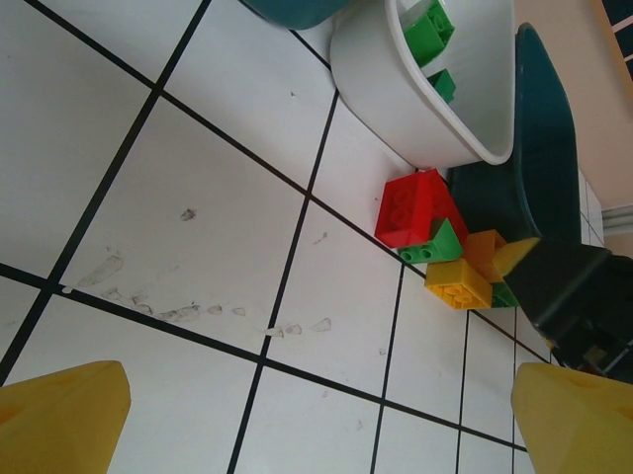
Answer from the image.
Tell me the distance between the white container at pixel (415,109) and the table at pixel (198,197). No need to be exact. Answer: It's about 149 mm.
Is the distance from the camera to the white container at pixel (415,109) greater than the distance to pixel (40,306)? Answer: Yes.
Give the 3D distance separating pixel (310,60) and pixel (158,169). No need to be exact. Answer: Estimated: 138 mm.
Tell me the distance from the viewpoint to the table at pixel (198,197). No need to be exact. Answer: It's 189 mm away.
